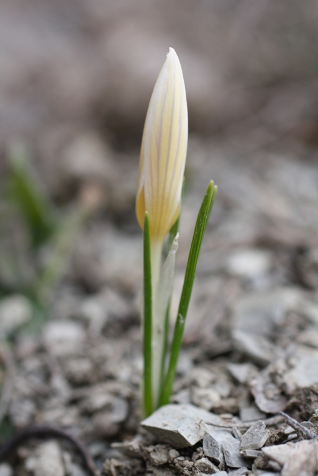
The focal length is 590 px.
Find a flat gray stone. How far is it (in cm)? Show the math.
Location: (179, 424)
Opposite edges: (142, 426), (221, 421)
Apparent size = sqrt((221 - 142)^2 + (426 - 421)^2) = 79 px
Actual size ≈ 1.5 cm
Distance from the camera = focal length * actual size / apparent size = 590 * 1.5 / 79 = 11.2 cm
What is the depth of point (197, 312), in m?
0.16
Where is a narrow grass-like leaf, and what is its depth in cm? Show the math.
Location: (188, 290)
Opposite edges: (164, 403), (210, 182)
Apparent size = sqrt((210 - 164)^2 + (403 - 182)^2) = 226 px
Actual size ≈ 4.2 cm
Distance from the camera = focal length * actual size / apparent size = 590 * 4.2 / 226 = 11.0 cm
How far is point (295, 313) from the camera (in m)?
0.14
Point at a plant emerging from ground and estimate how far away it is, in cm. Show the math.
Location: (163, 224)
Opposite edges: (148, 414), (171, 48)
Apparent size = sqrt((171 - 148)^2 + (414 - 48)^2) = 367 px
Actual size ≈ 6.9 cm
Distance from the camera = focal length * actual size / apparent size = 590 * 6.9 / 367 = 11.1 cm
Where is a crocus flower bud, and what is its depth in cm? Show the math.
Location: (164, 150)
Opposite edges: (154, 239), (171, 48)
Apparent size = sqrt((171 - 154)^2 + (239 - 48)^2) = 192 px
Actual size ≈ 3.5 cm
Distance from the camera = focal length * actual size / apparent size = 590 * 3.5 / 192 = 10.8 cm
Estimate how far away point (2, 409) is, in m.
0.13
